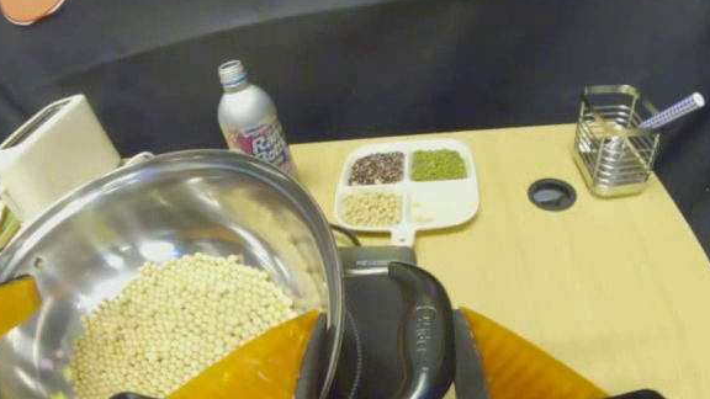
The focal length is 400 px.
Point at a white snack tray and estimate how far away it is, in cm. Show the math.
Position in the image: (440, 203)
Edge pixels: (334, 198), (477, 188)
Size in pixels = √((477 − 334)² + (198 − 188)²) = 143 px
Physical size ≈ 16.4 cm
Depth = focal length × physical size ÷ size in pixels = 400 × 16.4 ÷ 143 = 45.9 cm
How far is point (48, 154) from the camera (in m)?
0.441
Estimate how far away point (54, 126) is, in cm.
46.0
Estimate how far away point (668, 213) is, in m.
0.346
